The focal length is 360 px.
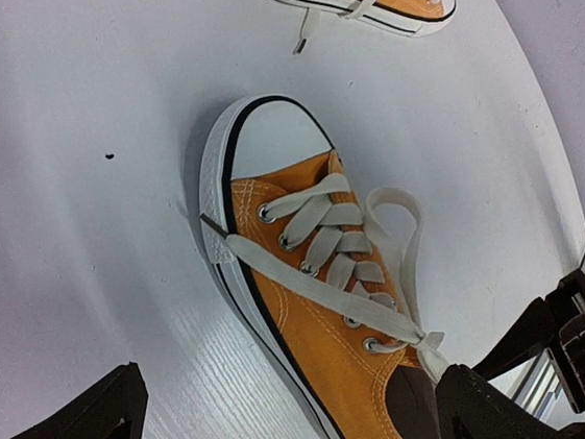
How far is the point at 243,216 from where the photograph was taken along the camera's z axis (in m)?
0.17

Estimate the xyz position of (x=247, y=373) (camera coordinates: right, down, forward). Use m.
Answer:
(-0.026, 0.090, 0.192)

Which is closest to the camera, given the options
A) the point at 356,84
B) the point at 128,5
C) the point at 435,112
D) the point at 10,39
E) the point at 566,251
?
the point at 10,39

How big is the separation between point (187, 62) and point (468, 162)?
282 millimetres

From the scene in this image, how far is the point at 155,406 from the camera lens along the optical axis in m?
0.17

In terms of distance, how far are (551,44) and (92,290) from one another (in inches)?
29.04

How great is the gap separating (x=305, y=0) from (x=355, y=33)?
0.193ft

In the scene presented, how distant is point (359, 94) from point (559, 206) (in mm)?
422

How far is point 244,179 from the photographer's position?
0.575 ft

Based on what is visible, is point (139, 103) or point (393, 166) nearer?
point (139, 103)

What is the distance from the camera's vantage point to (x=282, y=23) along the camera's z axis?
245mm

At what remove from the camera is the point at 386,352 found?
0.557 feet

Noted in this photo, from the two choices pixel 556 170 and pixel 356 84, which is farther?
pixel 556 170

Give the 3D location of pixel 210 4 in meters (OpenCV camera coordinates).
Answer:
(-0.060, -0.153, 0.218)

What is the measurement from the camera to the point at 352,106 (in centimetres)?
26.3

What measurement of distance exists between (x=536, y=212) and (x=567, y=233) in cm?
13.7

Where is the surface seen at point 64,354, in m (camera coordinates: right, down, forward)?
(-0.116, 0.069, 0.147)

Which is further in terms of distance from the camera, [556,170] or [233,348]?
[556,170]

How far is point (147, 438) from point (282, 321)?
10.2 centimetres

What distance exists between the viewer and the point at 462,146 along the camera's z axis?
33.0 cm

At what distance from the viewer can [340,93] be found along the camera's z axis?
0.26 metres

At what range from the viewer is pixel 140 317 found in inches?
6.70

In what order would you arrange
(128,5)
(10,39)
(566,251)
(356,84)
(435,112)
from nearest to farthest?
1. (10,39)
2. (128,5)
3. (356,84)
4. (435,112)
5. (566,251)
